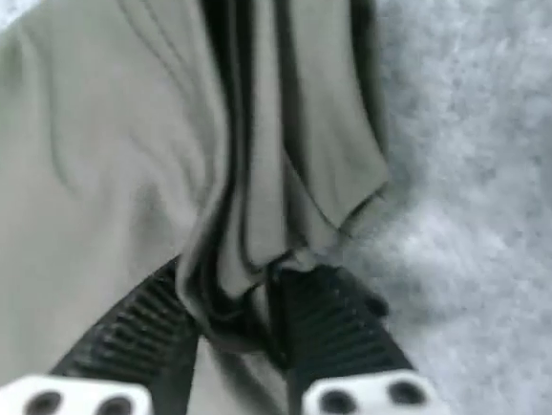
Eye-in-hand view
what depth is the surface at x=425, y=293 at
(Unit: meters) About 0.143 m.
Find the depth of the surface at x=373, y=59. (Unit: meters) About 0.110 m.
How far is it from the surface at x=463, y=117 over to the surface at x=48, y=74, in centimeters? About 11.5 cm.
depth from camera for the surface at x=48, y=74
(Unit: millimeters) About 119 mm.
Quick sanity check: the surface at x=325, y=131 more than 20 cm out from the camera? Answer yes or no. No.
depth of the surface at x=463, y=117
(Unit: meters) About 0.120 m.
